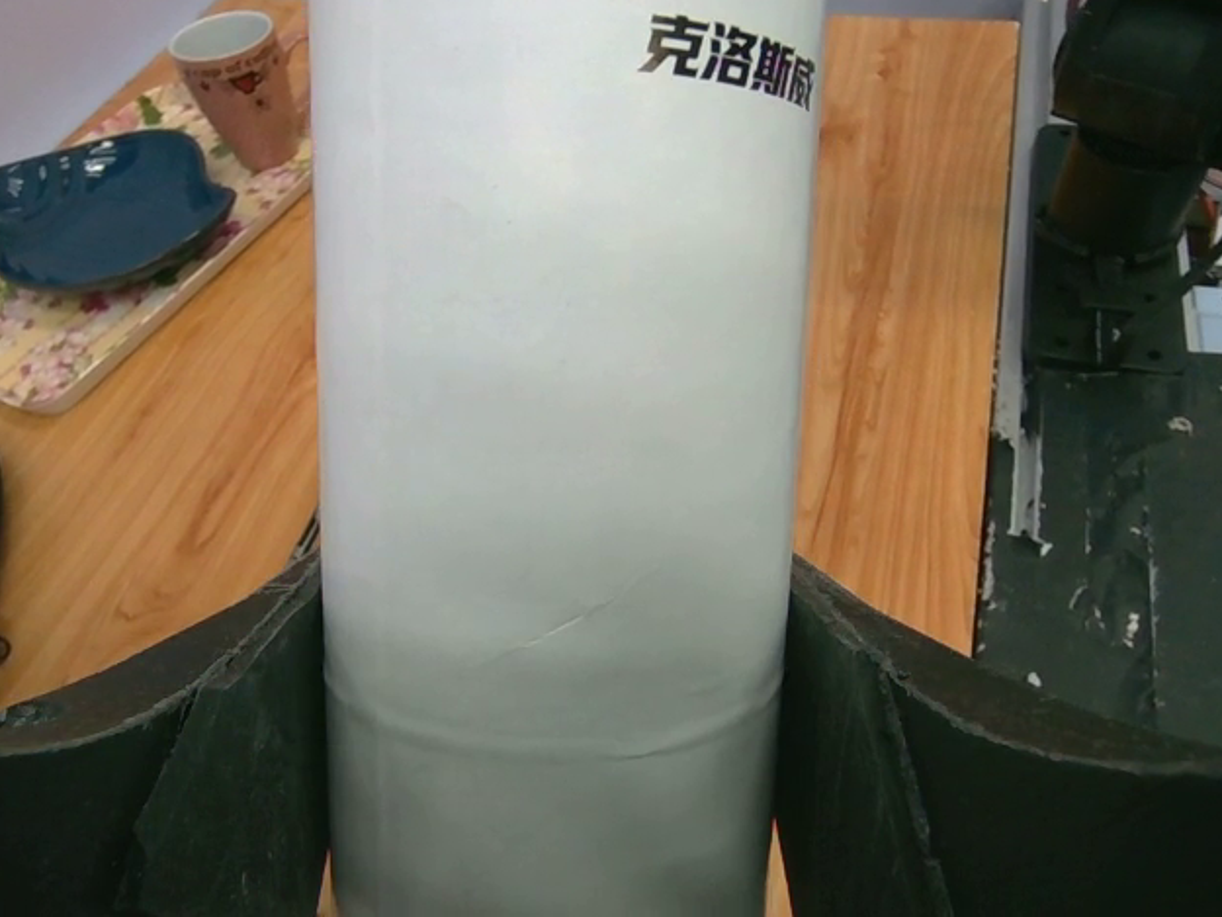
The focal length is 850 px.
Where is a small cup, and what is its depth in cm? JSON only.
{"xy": [225, 47], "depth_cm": 56.3}
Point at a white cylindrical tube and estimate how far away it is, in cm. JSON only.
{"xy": [566, 124], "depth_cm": 8.0}
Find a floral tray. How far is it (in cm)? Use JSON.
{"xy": [30, 345], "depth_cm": 52.3}
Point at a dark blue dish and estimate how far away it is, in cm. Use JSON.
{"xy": [98, 212], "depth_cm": 55.3}
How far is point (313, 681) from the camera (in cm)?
11.5
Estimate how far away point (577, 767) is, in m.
0.091
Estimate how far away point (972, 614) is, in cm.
34.7
